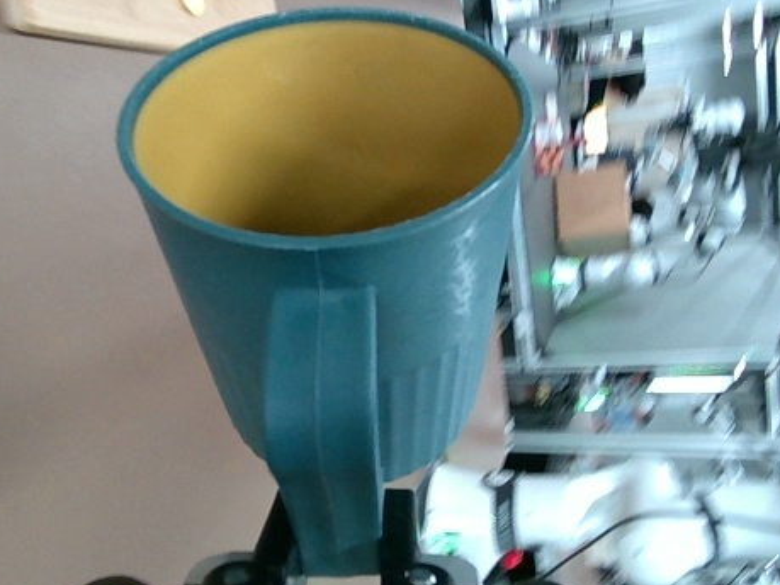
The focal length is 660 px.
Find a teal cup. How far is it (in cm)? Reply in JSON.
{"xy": [322, 159], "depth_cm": 15.7}
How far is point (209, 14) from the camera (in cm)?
58.1
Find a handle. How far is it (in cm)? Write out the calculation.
Location: (322, 446)
Opposite edges: (268, 435), (378, 429)
Span in the image = √((378 - 268)² + (435 - 429)²) = 110 px
Actual span ≈ 1.5 cm
Distance from the camera = focal length × actual span / span in the image = 660 × 1.5 / 110 = 9.0 cm
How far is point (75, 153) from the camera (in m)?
0.449
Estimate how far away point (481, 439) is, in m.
1.472
